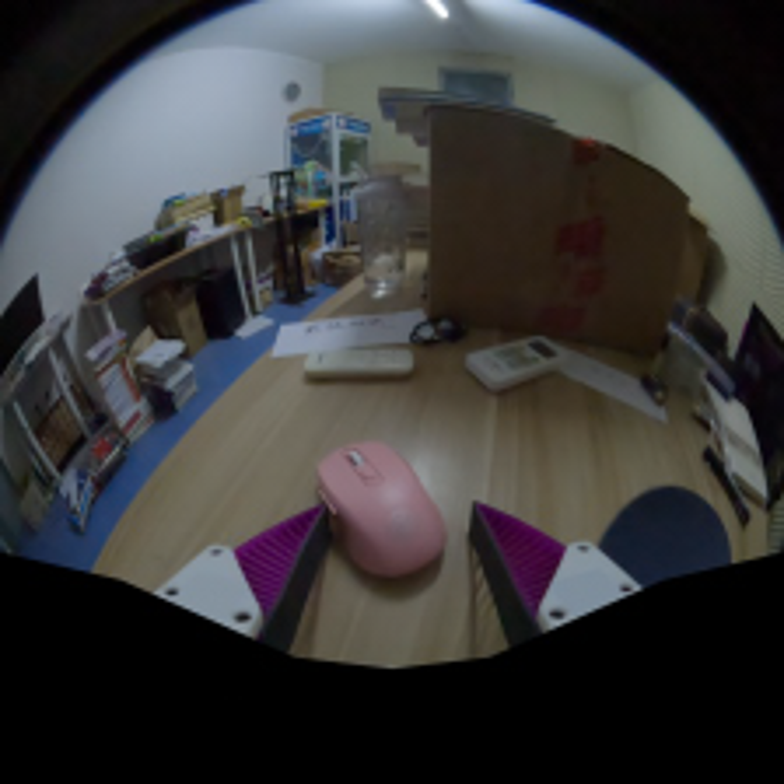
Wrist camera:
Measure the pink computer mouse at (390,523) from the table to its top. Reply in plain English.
The pink computer mouse at (390,523) stands 4.1 centimetres high.
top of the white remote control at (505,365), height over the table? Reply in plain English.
Measured up from the table, the highest point of the white remote control at (505,365) is at 1.8 centimetres.
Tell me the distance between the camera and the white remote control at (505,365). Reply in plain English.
Relative to the camera, the white remote control at (505,365) sits at a depth of 31.7 centimetres.
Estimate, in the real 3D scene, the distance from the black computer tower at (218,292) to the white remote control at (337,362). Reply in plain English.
From the black computer tower at (218,292) to the white remote control at (337,362) it is 196.6 centimetres.
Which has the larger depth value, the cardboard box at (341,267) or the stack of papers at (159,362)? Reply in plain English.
Comparing the cardboard box at (341,267) with the stack of papers at (159,362), the object at greater depth is the cardboard box.
